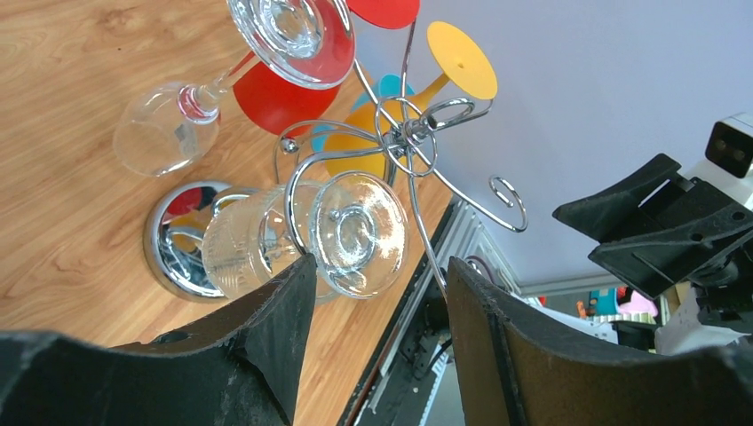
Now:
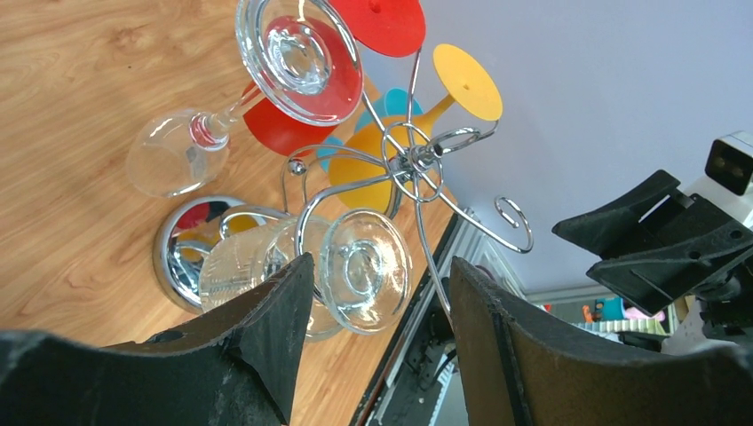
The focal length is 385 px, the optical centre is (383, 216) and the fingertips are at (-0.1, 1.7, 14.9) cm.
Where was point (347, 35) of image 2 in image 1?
[340, 2]
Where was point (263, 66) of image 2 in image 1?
[255, 28]
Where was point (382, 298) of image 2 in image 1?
[376, 263]
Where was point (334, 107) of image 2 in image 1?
[327, 70]
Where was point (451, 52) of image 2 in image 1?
[446, 30]
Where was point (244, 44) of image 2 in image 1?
[236, 9]
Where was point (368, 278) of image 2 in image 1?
[360, 243]
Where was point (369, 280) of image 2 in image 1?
[362, 245]
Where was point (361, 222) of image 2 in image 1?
[354, 183]
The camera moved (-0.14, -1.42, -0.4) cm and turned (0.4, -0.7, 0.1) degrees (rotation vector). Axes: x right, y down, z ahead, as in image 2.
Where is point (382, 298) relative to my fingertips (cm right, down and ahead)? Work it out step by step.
Same point in image 1: (376, 263)
Lens distortion: small
Without the rotation = (376, 263) rotated by (-0.4, 0.7, -0.1) degrees = (381, 266)
Parallax in y = 266 − 298 = -32 px
Pixels from centre = 266 − 216 = 50 px
Depth = (focal length × move down − pixels from centre × move ahead) / parallax = (385 × (-1.42) − 50 × (-0.4)) / (-32) = (-546.7 − (-20)) / (-32) = -526.7 / (-32) = 16.5 cm
Right of the camera = (x − centre x) × depth / focal length = (382 − 383) × 16.5 / 385 = 0.0 cm
Down from the camera = (y − centre y) × depth / focal length = (298 − 216) × 16.5 / 385 = 3.5 cm
Offset = (right, down, depth) − fingertips = (0.0, 3.5, 16.5) − (-0.1, 1.7, 14.9) = (0.1, 1.8, 1.6) cm
Would closing now pinch that exact spot? no
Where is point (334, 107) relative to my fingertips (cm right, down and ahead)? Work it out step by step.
Same point in image 1: (327, 70)
Lens distortion: small
Without the rotation = (327, 70) rotated by (-0.4, 0.7, -0.1) degrees = (332, 73)
Parallax in y = 73 − 107 = -34 px
Pixels from centre = 73 − 216 = -143 px
Depth = (focal length × move down − pixels from centre × move ahead) / parallax = (385 × (-1.42) − (-143) × (-0.4)) / (-34) = (-546.7 − 57.2) / (-34) = -603.9 / (-34) = 17.8 cm
Right of the camera = (x − centre x) × depth / focal length = (334 − 383) × 17.8 / 385 = -2.3 cm
Down from the camera = (y − centre y) × depth / focal length = (107 − 216) × 17.8 / 385 = -5.0 cm
Offset = (right, down, depth) − fingertips = (-2.3, -5.0, 17.8) − (-0.1, 1.7, 14.9) = (-2.2, -6.7, 2.9) cm
Would closing now pinch that exact spot? no
